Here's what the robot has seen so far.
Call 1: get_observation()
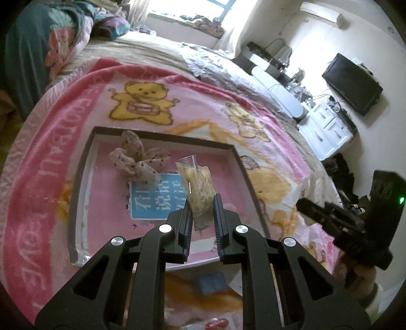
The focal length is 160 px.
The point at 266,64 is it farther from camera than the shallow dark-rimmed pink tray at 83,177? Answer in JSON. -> {"value": true}
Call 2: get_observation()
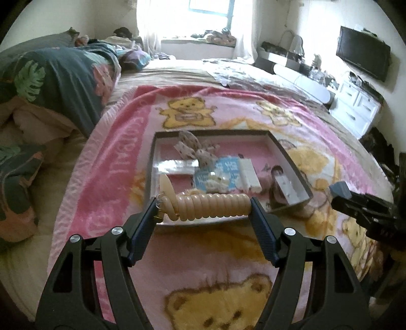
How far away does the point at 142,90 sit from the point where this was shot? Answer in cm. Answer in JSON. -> {"value_cm": 55.4}
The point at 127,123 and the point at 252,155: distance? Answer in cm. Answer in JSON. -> {"value_cm": 36.8}
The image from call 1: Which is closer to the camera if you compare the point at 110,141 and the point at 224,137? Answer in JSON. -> {"value": "point at 110,141"}
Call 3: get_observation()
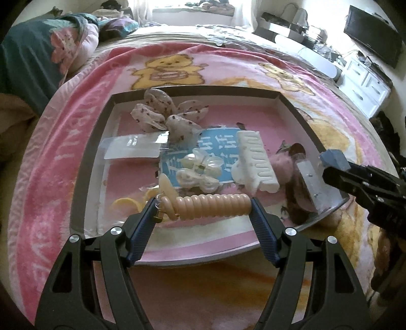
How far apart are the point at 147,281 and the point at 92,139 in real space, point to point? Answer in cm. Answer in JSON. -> {"value_cm": 16.2}
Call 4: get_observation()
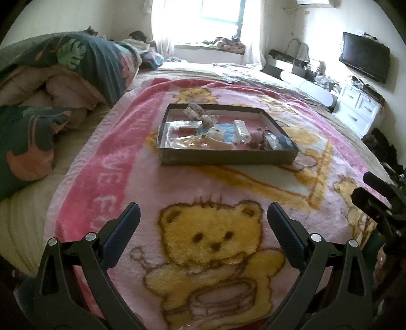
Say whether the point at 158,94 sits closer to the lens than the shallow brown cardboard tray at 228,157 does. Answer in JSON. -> {"value": false}
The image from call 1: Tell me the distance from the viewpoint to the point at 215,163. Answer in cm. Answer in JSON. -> {"value_cm": 34.4}
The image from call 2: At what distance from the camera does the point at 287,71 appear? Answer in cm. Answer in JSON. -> {"value_cm": 172.2}
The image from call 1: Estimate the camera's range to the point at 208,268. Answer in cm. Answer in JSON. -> {"value_cm": 19.7}
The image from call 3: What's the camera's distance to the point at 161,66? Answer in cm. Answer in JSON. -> {"value_cm": 34.0}
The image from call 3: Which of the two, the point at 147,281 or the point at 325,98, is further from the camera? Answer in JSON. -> {"value": "point at 325,98"}
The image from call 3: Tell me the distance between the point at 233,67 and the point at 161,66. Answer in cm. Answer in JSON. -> {"value_cm": 19.8}
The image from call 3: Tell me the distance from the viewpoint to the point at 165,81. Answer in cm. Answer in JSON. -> {"value_cm": 29.3}
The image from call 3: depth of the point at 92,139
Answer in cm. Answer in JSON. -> {"value_cm": 15.0}
